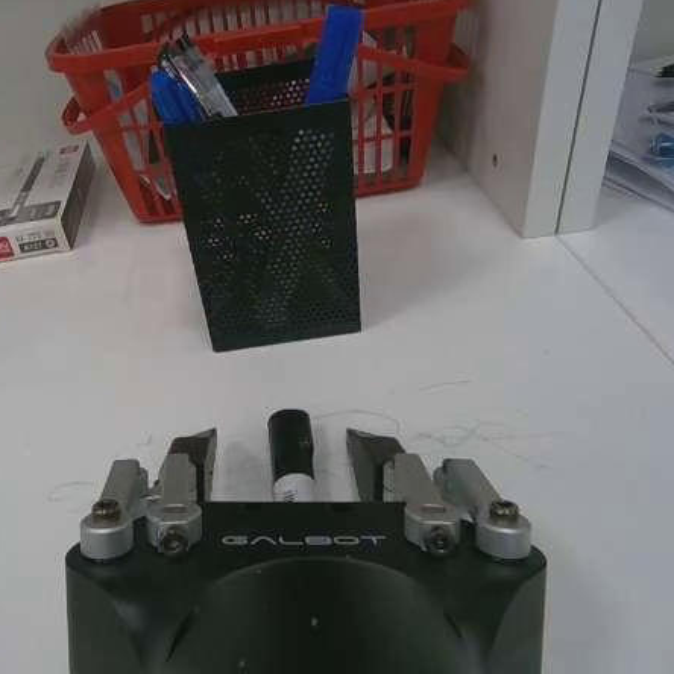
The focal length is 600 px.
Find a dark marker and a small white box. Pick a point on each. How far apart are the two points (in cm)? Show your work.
Dark marker: at (292, 454), depth ~ 19.9 cm
Small white box: at (37, 199), depth ~ 38.2 cm
Gap across the image ~ 19.5 cm
Depth gap = 38.2 - 19.9 = 18.3 cm
Total distance = sqrt(gap across the image**2 + depth gap**2) = sqrt(19.5**2 + 18.3**2) = 26.7 cm
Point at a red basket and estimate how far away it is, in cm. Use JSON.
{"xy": [413, 35], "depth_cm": 30.9}
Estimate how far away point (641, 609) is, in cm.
16.1
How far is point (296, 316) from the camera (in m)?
0.26
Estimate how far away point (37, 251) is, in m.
0.36
